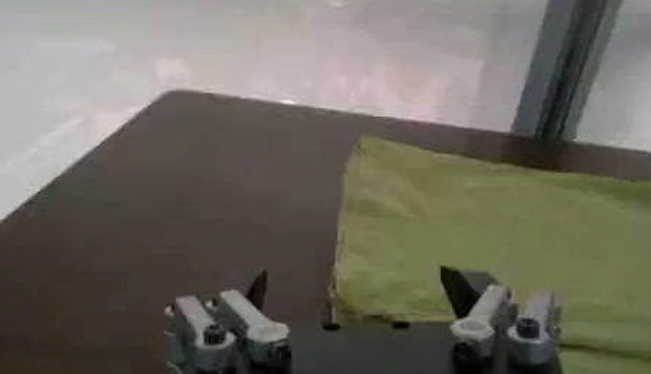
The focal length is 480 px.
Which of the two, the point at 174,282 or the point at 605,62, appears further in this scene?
the point at 605,62

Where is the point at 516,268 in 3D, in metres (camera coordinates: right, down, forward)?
(0.135, 0.057, 0.336)

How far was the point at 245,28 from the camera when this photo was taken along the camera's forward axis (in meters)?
0.688

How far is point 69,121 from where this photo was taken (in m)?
0.780

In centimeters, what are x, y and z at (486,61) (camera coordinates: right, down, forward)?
(23.7, -18.6, 68.6)

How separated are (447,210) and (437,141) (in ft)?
0.465

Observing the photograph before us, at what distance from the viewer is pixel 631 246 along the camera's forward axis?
36.5 cm

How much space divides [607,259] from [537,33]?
1.402 feet

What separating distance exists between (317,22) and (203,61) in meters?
0.183

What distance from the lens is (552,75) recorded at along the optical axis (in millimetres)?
691

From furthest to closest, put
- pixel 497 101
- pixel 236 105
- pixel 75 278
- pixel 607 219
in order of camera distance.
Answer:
pixel 497 101 → pixel 236 105 → pixel 607 219 → pixel 75 278

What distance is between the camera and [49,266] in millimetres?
305

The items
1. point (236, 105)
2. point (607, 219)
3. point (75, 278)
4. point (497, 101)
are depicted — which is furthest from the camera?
point (497, 101)

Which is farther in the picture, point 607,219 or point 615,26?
point 615,26

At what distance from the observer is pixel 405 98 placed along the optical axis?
2.366 feet

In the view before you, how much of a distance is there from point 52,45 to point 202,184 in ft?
1.624

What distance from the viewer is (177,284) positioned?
0.299 meters

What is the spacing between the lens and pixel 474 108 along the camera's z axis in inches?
28.43

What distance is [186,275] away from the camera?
306mm

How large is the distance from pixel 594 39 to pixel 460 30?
19.4 centimetres

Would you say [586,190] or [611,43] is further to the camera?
[611,43]

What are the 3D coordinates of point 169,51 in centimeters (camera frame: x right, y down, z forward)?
(-23.6, -20.6, 71.2)

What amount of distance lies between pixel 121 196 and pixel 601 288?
36.1 cm
